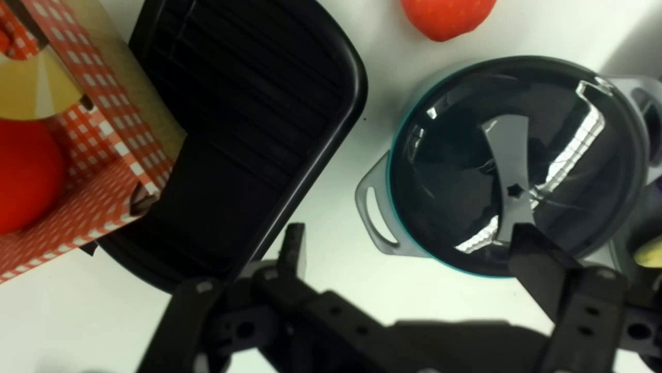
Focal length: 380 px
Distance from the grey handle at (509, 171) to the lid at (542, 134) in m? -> 0.021 metres.
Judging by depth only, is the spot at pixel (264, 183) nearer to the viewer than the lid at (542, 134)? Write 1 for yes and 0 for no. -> 0
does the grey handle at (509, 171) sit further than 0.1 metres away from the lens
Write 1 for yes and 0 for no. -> 1
